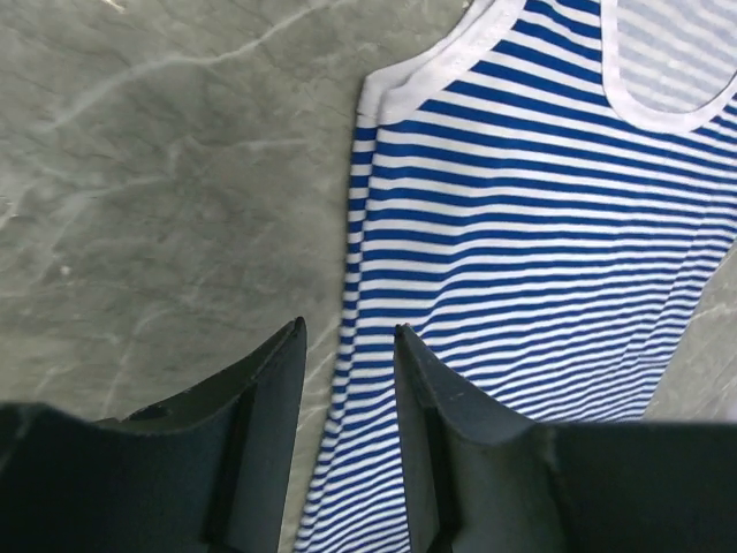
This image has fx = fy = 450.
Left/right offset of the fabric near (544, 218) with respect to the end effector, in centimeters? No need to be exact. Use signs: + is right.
+11
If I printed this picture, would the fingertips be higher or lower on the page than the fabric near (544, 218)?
lower
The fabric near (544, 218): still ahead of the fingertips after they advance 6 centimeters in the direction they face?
yes
